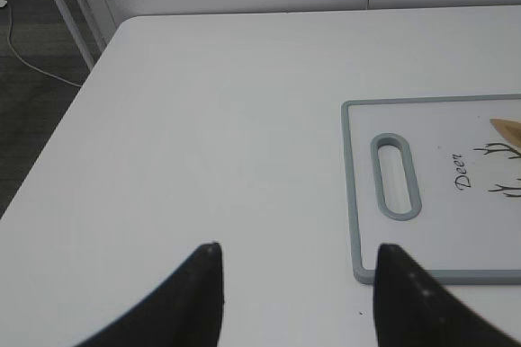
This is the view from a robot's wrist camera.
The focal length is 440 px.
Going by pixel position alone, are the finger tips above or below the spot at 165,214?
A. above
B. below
B
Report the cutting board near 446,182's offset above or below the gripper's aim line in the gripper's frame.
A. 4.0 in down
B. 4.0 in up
A
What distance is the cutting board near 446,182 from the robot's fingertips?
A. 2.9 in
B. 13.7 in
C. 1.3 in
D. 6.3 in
B
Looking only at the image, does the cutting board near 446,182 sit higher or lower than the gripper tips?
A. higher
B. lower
A
